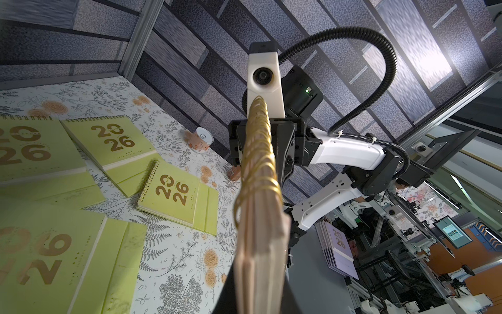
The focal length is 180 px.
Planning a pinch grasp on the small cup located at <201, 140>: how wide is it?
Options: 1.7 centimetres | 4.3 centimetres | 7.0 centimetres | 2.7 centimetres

7.0 centimetres

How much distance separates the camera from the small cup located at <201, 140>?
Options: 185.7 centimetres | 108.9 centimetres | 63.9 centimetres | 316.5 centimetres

63.9 centimetres

